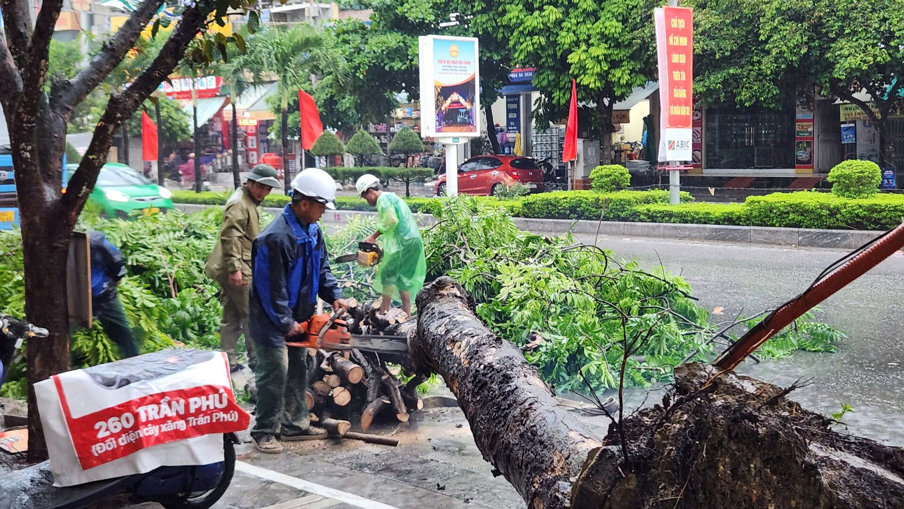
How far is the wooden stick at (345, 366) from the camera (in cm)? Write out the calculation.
Edges: (327, 358), (362, 379)
True span ≈ 27.3 cm
Span in the image = √((362 - 327)² + (379 - 358)²) = 41 px
Focal length ≈ 800 px
Depth = focal length × true span / span in the image = 800 × 27.3 / 41 = 532.7 cm
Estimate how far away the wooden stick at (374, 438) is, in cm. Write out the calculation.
Edges: (343, 434), (399, 442)
True span ≈ 35.3 cm
Span in the image = √((399 - 343)² + (442 - 434)²) = 57 px
Depth = focal length × true span / span in the image = 800 × 35.3 / 57 = 495.4 cm
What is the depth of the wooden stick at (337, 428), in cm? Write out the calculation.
Edges: (320, 424), (350, 429)
True span ≈ 19.3 cm
Span in the image = √((350 - 320)² + (429 - 424)²) = 30 px
Depth = focal length × true span / span in the image = 800 × 19.3 / 30 = 514.7 cm
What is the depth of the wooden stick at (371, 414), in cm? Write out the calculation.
Edges: (386, 398), (360, 428)
True span ≈ 26.0 cm
Span in the image = √((386 - 360)² + (428 - 398)²) = 40 px
Depth = focal length × true span / span in the image = 800 × 26.0 / 40 = 520.0 cm
